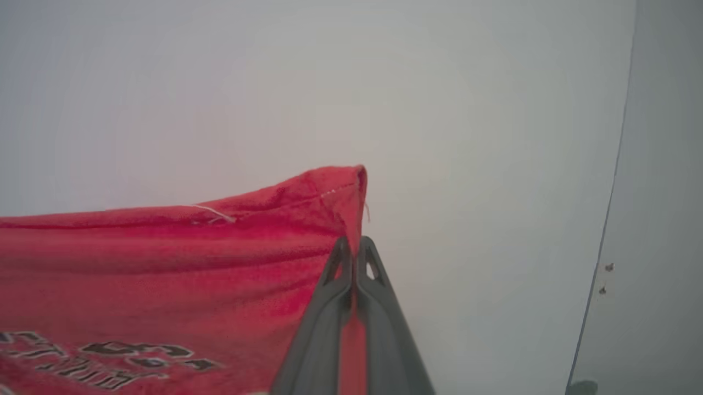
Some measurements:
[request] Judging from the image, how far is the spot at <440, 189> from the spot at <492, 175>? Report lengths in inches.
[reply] 2.8in.
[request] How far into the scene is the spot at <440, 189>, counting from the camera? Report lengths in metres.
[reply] 0.365m.
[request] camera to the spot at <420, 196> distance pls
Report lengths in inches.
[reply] 14.4in.
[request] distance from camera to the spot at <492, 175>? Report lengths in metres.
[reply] 0.362m.
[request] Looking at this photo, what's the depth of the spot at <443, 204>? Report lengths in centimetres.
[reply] 36.7cm.
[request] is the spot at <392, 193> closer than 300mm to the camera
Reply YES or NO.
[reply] NO.
